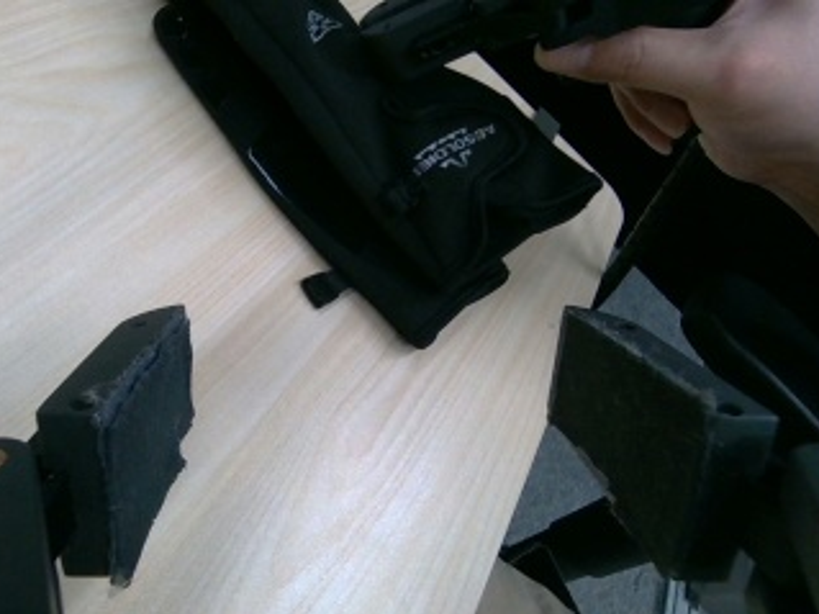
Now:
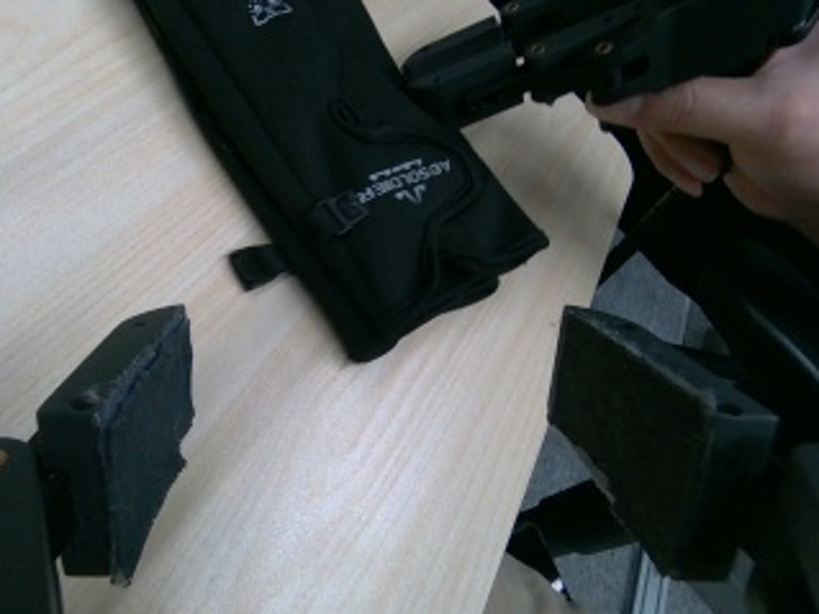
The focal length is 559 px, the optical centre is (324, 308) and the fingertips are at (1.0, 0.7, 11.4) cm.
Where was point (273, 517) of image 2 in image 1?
[297, 511]
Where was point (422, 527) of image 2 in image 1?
[428, 520]
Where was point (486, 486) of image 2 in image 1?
[486, 486]
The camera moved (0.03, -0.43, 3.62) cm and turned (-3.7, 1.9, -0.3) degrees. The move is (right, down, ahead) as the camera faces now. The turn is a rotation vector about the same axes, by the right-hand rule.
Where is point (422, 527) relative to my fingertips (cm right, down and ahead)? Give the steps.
In image 1: (428, 520)
Lens distortion: small
Without the rotation = (428, 520) rotated by (3.7, -1.9, 0.3) degrees = (406, 479)
Shift in y = 479 - 527 = -48 px
Pixels from centre = 479 - 308 = 171 px
Depth = (focal length × move down - pixels from centre × move ahead) / shift = (559 × (-0.43) - 171 × 3.62) / (-48) = (-240.37 - 619.02) / (-48) = -859.39 / (-48) = 17.9 cm
Right of the camera = (x - centre x) × depth / focal length = (422 - 324) × 17.9 / 559 = 3.1 cm
Down from the camera = (y - centre y) × depth / focal length = (527 - 308) × 17.9 / 559 = 7.0 cm
From the fingertips = (right, down, depth) - fingertips = (3.1, 7.0, 17.9) - (1.0, 0.7, 11.4) = (2.1, 6.3, 6.5) cm
Between the fingers? no
